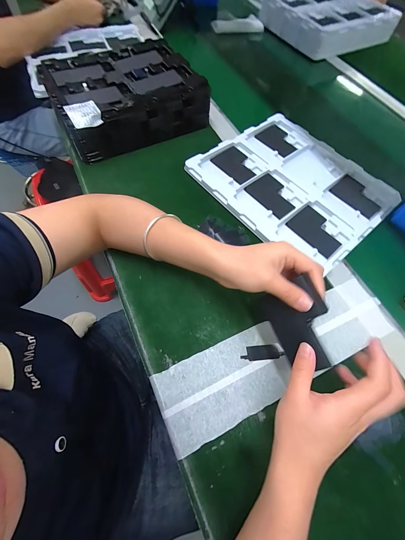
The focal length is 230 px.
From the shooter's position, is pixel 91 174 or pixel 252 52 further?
pixel 252 52

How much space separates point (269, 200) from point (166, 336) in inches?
12.33

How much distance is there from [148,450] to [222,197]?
1.588 ft

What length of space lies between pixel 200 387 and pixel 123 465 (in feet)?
0.608

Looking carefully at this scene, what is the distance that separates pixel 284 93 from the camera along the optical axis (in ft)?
3.327

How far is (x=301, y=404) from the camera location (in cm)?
20.0

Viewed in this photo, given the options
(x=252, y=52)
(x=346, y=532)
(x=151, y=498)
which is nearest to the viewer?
(x=346, y=532)

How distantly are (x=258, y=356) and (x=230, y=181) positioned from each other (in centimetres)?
31.1

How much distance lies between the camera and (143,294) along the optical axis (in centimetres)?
33.3

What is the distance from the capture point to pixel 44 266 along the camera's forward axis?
0.836 feet

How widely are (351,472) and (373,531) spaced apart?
0.050 metres

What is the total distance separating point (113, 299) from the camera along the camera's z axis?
1088 mm

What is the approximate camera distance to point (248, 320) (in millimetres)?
329

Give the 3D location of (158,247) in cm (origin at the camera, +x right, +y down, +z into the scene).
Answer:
(-5.6, -2.9, 29.3)

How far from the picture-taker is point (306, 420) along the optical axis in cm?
19.5

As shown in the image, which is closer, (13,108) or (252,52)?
(13,108)

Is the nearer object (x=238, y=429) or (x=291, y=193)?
(x=238, y=429)

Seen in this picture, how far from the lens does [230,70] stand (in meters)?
0.921

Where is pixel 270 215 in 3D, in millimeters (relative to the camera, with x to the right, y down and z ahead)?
(119, -96, 403)

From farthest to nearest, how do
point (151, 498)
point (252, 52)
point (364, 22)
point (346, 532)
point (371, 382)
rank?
1. point (252, 52)
2. point (364, 22)
3. point (151, 498)
4. point (346, 532)
5. point (371, 382)

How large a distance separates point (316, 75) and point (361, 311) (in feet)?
2.782

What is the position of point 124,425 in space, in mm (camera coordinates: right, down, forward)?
(-126, 251, 371)

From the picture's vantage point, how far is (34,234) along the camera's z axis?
245 mm
